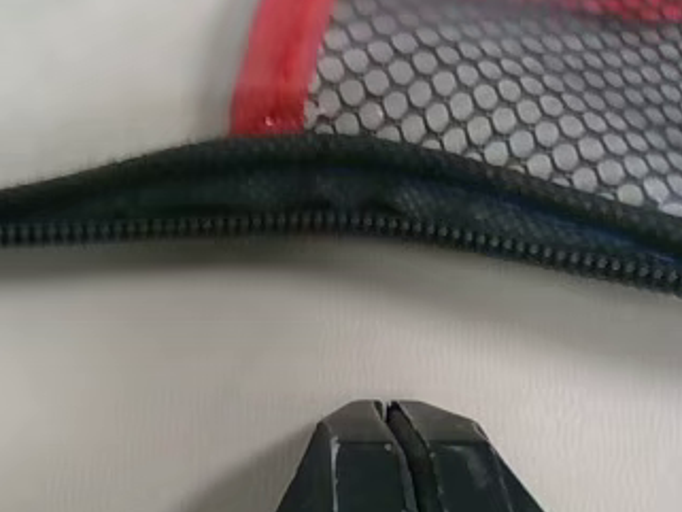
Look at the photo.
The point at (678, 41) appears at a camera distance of 13.6 centimeters.
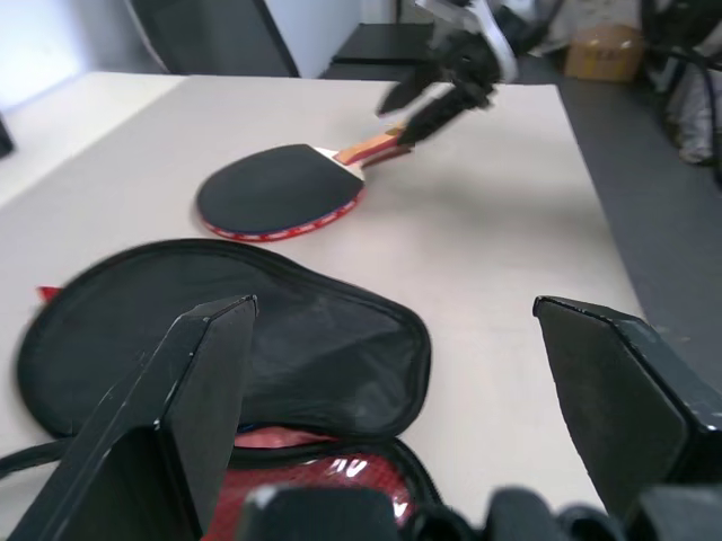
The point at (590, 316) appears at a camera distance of 8.0 centimeters.
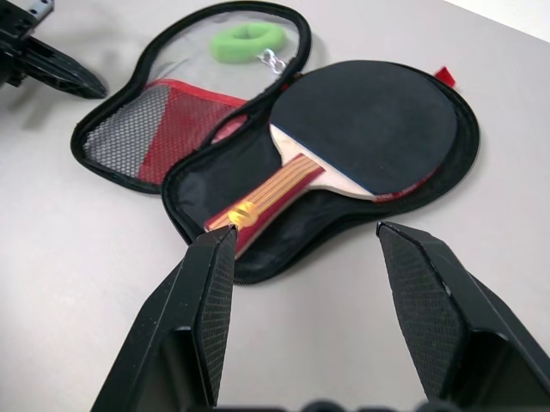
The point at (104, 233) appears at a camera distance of 24.7 centimeters.
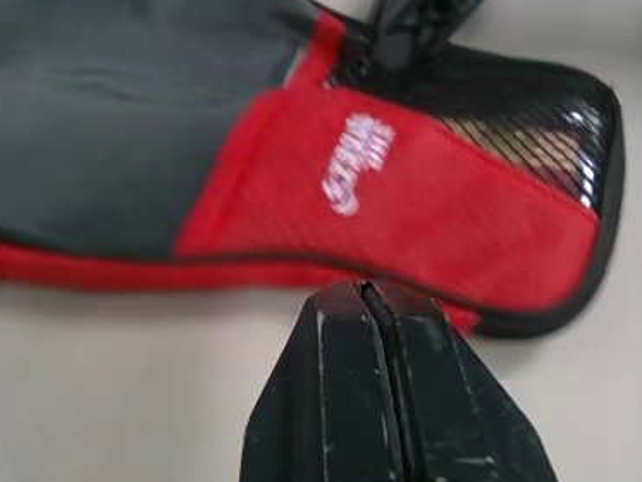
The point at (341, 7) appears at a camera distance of 30.3 centimeters.
